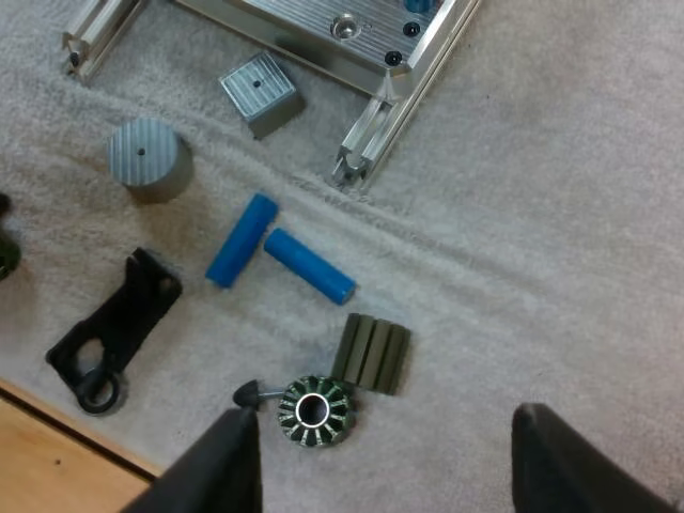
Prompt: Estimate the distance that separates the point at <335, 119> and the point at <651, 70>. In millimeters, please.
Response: 214mm

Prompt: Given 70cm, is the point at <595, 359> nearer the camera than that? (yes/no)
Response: Yes

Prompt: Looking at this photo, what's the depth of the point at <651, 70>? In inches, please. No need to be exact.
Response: 17in

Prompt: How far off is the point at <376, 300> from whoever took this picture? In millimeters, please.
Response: 418mm

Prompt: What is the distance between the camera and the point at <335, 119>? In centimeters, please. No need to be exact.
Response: 46cm

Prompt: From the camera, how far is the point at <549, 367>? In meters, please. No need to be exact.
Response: 0.40m

